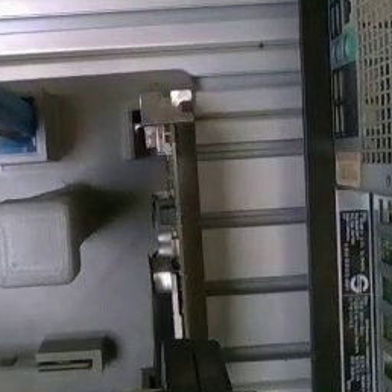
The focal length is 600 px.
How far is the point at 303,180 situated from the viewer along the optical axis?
1.153 ft

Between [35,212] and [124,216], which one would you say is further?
[124,216]

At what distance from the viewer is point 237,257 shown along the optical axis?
1.153 ft

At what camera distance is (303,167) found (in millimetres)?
351

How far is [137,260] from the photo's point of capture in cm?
34.0

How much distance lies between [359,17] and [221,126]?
0.10 m

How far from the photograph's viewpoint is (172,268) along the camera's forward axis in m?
0.27

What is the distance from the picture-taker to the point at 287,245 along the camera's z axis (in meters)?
0.35

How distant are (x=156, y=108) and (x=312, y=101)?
0.461 feet

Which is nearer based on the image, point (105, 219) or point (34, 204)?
point (34, 204)

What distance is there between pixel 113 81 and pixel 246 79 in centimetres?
7.7

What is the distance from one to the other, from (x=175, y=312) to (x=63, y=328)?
0.10 meters

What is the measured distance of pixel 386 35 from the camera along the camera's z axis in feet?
0.85

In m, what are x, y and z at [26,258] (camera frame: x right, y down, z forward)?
(-0.057, 0.021, 0.197)

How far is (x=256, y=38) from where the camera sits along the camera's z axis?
0.35 metres

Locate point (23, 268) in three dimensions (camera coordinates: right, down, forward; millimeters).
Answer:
(-58, 24, 197)
